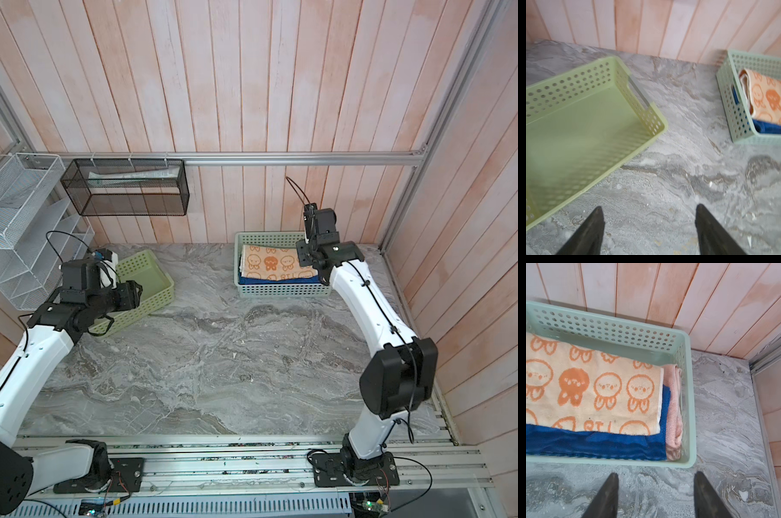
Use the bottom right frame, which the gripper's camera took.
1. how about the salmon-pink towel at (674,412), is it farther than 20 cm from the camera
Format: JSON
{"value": true}
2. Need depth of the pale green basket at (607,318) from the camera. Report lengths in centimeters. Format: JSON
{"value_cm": 34.3}
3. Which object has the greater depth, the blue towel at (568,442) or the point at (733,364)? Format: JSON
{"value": "point at (733,364)"}
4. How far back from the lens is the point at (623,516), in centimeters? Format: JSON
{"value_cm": 31.6}
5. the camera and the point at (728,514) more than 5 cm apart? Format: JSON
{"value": true}
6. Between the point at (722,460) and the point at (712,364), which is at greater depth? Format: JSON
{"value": "point at (712,364)"}
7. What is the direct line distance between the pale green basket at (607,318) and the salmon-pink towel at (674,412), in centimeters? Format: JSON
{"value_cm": 21.6}
